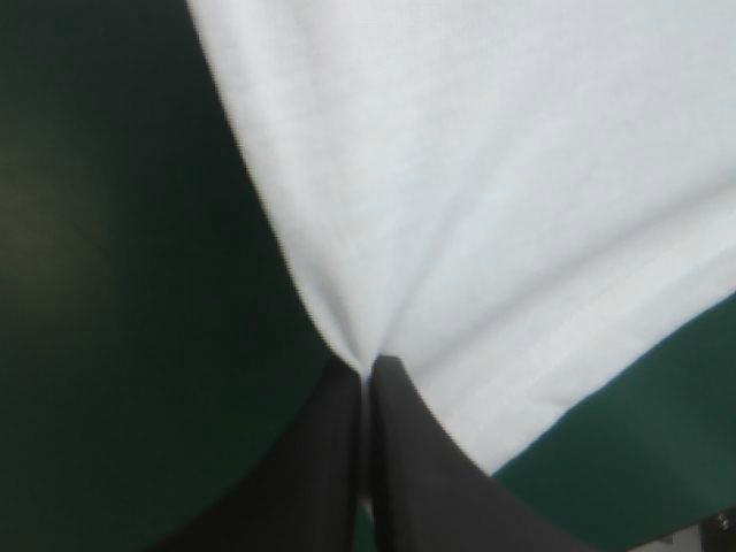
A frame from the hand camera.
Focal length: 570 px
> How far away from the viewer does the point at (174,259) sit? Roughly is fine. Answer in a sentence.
It's 17 centimeters away.
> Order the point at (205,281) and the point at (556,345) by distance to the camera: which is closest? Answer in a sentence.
It looks like the point at (205,281) is nearer.
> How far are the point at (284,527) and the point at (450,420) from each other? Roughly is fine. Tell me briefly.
Roughly 14 centimeters in a straight line.
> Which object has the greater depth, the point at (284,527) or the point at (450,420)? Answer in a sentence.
I'd go with the point at (450,420).
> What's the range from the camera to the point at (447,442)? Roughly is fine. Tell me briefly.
Depth: 8 centimeters.
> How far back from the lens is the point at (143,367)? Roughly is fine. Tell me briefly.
Maybe 18 centimeters.
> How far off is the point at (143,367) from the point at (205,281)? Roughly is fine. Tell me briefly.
Close to 4 centimeters.
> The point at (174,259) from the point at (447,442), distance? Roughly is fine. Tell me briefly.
Roughly 12 centimeters in a straight line.
